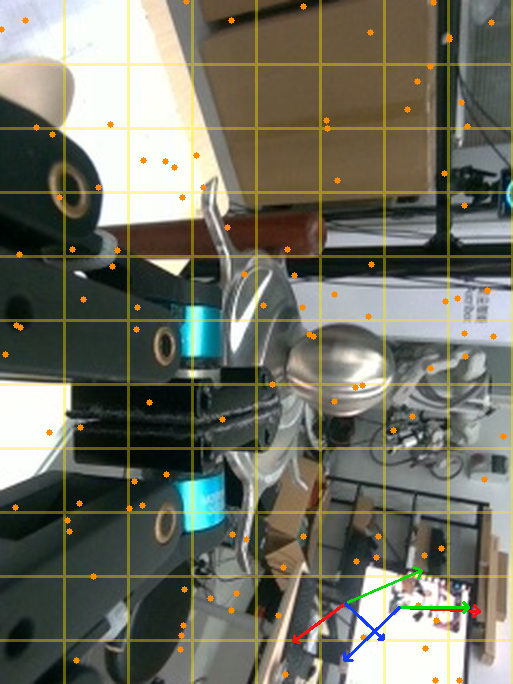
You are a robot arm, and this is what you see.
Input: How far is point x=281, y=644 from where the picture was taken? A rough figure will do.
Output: Point x=281, y=644 has a depth from the camera of 1.4 metres.
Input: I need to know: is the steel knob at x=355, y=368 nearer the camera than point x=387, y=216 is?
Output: Yes.
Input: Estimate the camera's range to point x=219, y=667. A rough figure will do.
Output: The range from the camera to point x=219, y=667 is 2.4 metres.
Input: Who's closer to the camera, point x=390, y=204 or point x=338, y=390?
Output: Between point x=390, y=204 and point x=338, y=390, the one closer to the camera is point x=338, y=390.
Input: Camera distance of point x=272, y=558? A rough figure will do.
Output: From the lens, point x=272, y=558 is about 2.6 metres away.
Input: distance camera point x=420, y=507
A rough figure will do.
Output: The camera is separated from point x=420, y=507 by 3.3 metres.
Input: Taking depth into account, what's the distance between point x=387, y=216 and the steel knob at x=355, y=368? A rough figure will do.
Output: The distance of point x=387, y=216 from the steel knob at x=355, y=368 is about 1.5 metres.
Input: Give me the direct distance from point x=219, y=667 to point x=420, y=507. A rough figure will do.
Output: Between point x=219, y=667 and point x=420, y=507, the distance is 1.7 metres.
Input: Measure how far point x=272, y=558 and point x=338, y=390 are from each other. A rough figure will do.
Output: The 3D distance between point x=272, y=558 and point x=338, y=390 comes to 2.7 metres.
